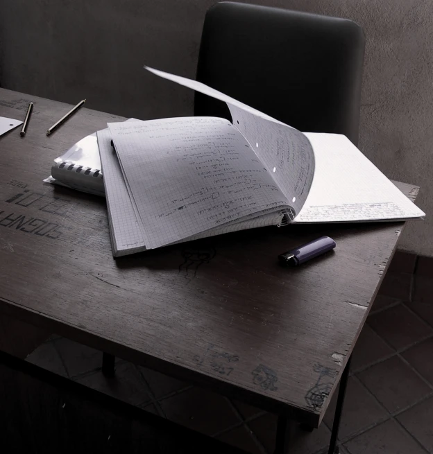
The image puts the purple lighter at a depth of 39.2 inches.
Along the camera's viewing axis, the graph paper page seen at column 191, row 175 is 41.9 inches out.
The real width of the graph paper page seen at column 191, row 175 is roughly 8.7 inches.
The real-world distance between the graph paper page seen at column 191, row 175 and the purple lighter seen at column 307, row 251 is approximately 7.1 inches.
The physical length of the purple lighter comes to roughly 2.8 inches.
The longest side of the spiral notebook seen at column 233, row 176 is approximately 16.2 inches.
Relative to the camera, the spiral notebook seen at column 233, row 176 sits at a depth of 41.5 inches.
